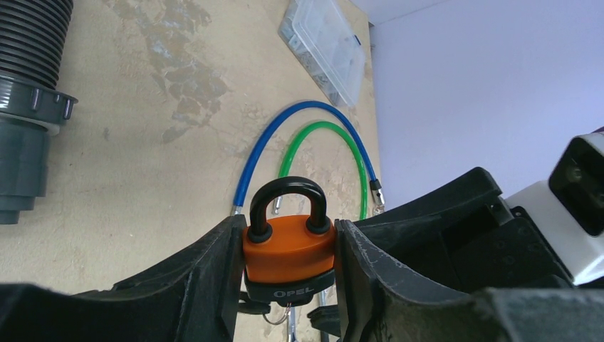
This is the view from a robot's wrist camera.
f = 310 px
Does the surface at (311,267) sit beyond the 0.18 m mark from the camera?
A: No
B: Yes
A: No
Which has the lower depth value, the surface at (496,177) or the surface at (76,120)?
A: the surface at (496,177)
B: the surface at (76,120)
B: the surface at (76,120)
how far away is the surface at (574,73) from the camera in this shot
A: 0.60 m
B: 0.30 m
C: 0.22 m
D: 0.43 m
A: 0.60 m
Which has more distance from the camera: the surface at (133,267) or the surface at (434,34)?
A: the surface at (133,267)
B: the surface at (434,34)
B: the surface at (434,34)
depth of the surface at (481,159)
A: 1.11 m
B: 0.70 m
B: 0.70 m
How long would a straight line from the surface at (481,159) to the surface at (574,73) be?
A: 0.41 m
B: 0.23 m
B: 0.23 m
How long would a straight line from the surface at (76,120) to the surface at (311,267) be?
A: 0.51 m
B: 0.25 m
B: 0.25 m
